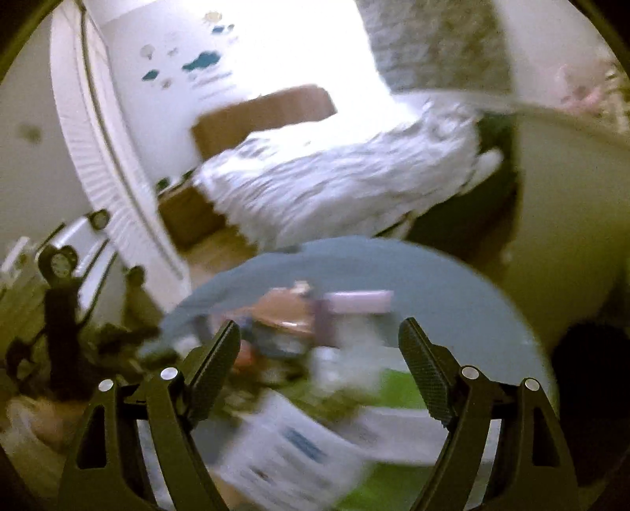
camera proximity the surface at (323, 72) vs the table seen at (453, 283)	The table seen at (453, 283)
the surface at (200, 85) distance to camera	6 ft
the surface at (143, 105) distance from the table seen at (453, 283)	9 ft
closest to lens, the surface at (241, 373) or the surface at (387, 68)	The surface at (241, 373)
